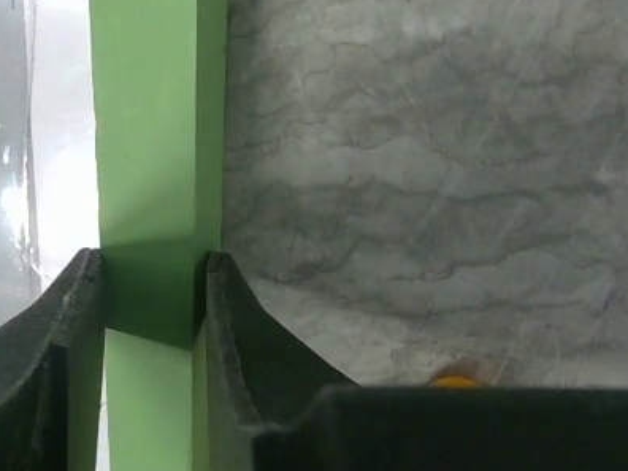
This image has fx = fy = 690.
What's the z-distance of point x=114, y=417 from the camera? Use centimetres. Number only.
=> 15
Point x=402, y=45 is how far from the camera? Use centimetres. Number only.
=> 13
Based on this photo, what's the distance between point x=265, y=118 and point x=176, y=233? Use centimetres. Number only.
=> 3
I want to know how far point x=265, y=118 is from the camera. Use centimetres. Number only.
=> 14
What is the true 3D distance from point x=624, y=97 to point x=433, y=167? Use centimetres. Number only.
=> 3
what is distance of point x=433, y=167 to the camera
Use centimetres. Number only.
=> 14
